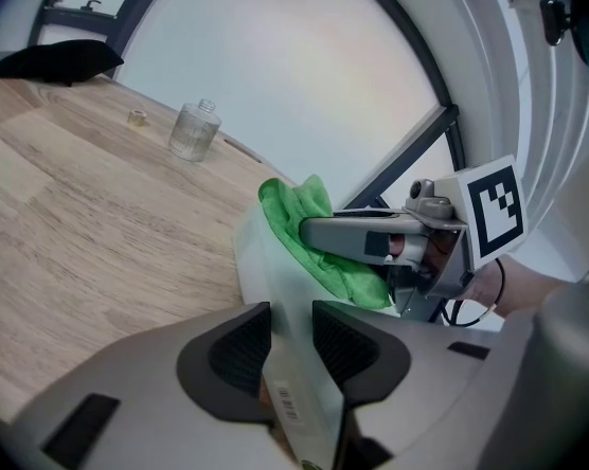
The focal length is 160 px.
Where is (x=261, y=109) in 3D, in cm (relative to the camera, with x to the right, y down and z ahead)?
(-15.1, -57.9, 60.8)

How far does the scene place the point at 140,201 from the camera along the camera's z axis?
11.9cm

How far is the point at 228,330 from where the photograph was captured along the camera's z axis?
61 mm

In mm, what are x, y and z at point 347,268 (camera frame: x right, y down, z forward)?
(51, 32, 148)

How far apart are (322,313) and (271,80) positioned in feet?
2.797

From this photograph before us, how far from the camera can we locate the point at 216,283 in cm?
13.5

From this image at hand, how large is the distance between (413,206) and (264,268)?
0.152 meters

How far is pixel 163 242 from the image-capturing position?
0.118 metres

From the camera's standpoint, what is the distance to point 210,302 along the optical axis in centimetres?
12.0

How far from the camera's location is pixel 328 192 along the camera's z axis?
1.003 meters

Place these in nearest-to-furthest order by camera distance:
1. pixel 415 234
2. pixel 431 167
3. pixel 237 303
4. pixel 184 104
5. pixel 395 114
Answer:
pixel 415 234 → pixel 237 303 → pixel 184 104 → pixel 395 114 → pixel 431 167

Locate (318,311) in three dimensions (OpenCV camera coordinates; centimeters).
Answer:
(1.6, 5.0, 9.8)

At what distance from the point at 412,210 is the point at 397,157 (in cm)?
102.5

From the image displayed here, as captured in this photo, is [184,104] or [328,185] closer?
[184,104]

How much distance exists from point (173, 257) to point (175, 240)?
0.75 inches

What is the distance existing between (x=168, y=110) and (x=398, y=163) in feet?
3.784

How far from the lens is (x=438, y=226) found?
0.310 ft

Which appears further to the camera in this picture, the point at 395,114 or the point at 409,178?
the point at 409,178

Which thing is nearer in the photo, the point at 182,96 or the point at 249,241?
the point at 249,241

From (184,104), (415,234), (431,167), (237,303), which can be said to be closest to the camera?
(415,234)

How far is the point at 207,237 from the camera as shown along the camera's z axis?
158 mm

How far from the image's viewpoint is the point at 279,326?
0.339 ft
